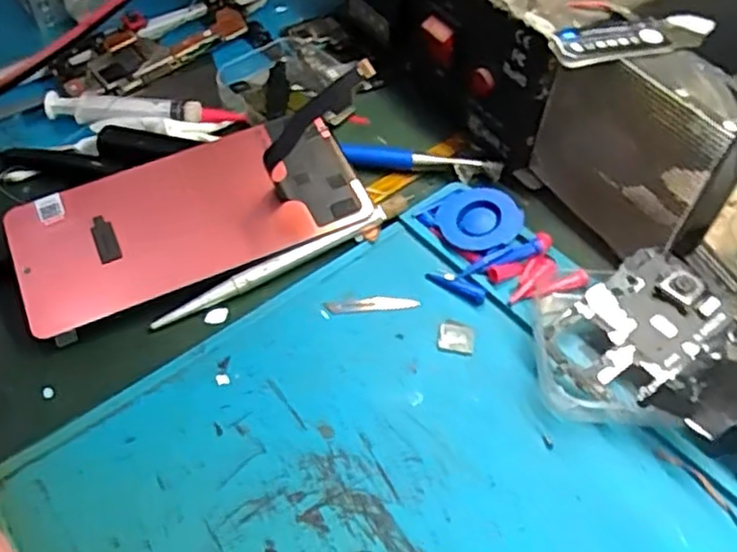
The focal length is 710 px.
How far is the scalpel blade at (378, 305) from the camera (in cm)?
30.6
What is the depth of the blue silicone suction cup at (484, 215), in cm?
32.4
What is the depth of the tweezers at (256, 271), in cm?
31.7
